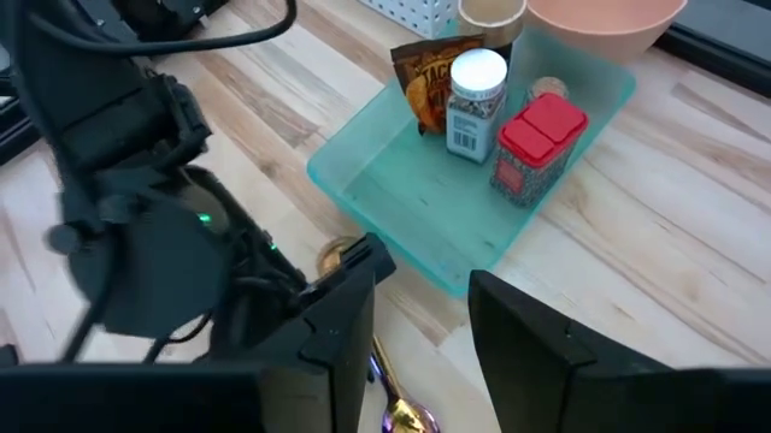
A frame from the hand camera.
(1) If the photo were read like a map with north at the top, which of the seasoning packet at x=424, y=58 or the red-lidded jar at x=539, y=134 would be further north?
Solution: the seasoning packet
(2) Trimming the image from the top edge downward, which of the seasoning packet at x=424, y=58 or the red-lidded jar at x=539, y=134 stays visible longer?
Solution: the red-lidded jar
